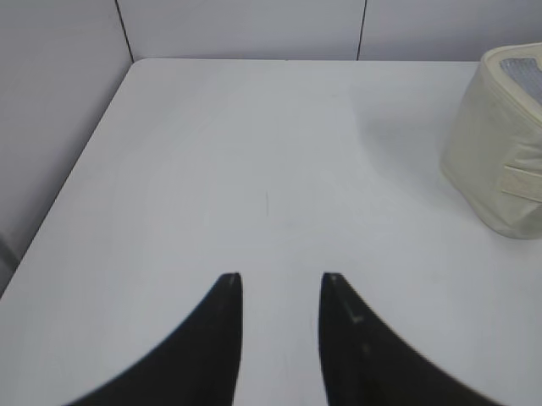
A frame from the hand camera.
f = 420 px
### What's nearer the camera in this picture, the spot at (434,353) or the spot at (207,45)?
The spot at (434,353).

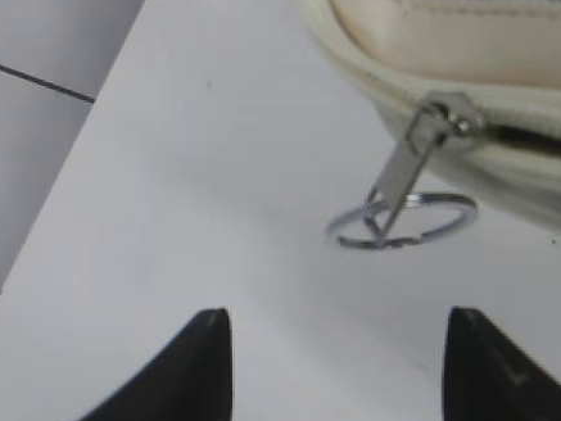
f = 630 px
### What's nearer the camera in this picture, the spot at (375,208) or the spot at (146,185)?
The spot at (375,208).

